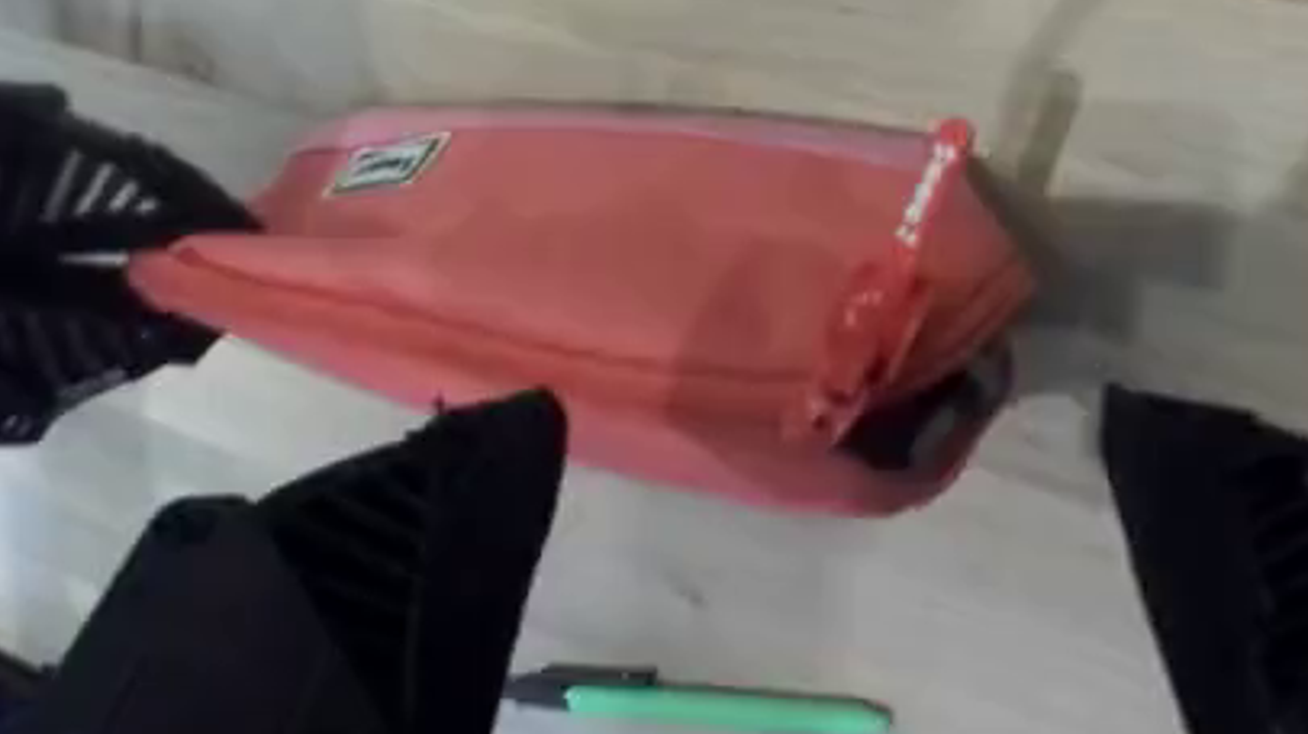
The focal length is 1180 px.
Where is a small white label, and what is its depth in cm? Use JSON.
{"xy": [394, 162], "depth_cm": 31.7}
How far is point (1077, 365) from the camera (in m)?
0.31
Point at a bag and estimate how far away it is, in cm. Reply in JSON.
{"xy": [736, 272], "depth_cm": 26.4}
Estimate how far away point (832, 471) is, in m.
0.25
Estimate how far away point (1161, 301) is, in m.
0.29
